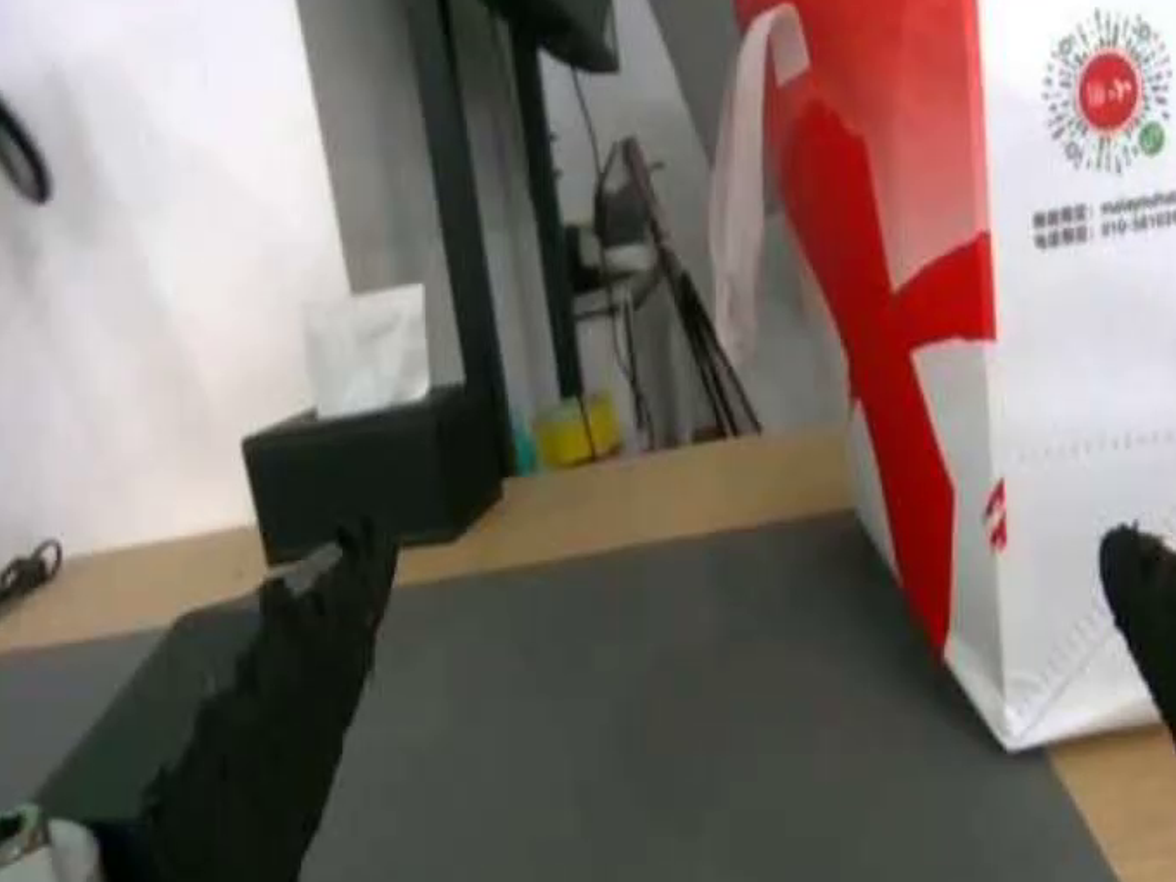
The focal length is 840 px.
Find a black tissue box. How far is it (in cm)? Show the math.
Location: (412, 466)
Endpoints: (255, 499), (498, 453)
Size in the image = √((498 - 255)² + (499 - 453)²) = 247 px
Real size ≈ 22.8 cm
Depth = focal length · real size / size in the image = 840 · 22.8 / 247 = 77.5 cm
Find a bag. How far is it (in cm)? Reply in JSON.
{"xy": [1144, 194], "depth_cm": 31.4}
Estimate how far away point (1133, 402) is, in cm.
32.6
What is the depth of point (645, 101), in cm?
290.3
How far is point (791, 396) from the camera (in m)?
3.314
